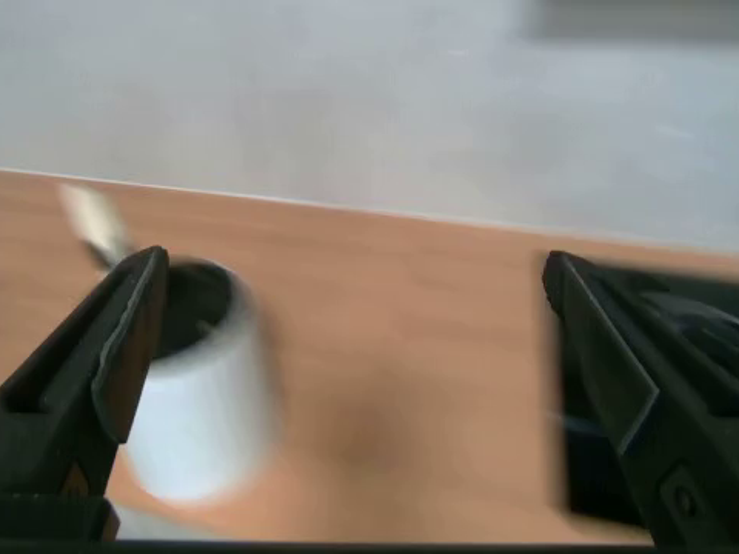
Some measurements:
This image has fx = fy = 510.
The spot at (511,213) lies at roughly 876 millimeters from the camera.
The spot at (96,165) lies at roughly 968 millimeters from the camera.
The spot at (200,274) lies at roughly 450 millimeters from the camera.
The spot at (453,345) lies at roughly 649 millimeters from the camera.
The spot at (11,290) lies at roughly 740 millimeters from the camera.
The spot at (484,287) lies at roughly 737 millimeters from the camera.
